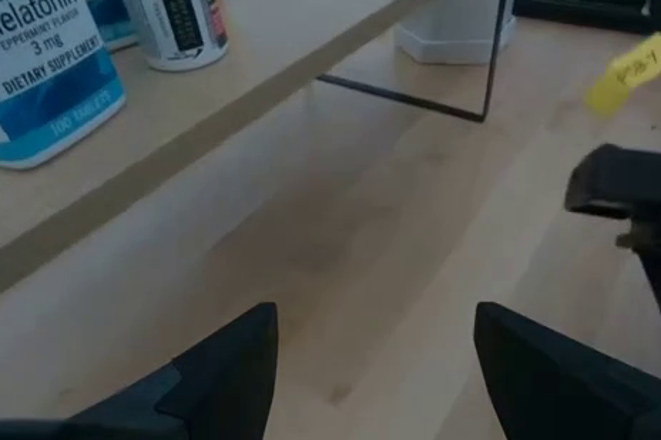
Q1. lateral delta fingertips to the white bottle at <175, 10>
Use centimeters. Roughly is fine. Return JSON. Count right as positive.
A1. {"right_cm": -7}

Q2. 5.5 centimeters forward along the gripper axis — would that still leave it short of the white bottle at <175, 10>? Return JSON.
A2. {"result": true}

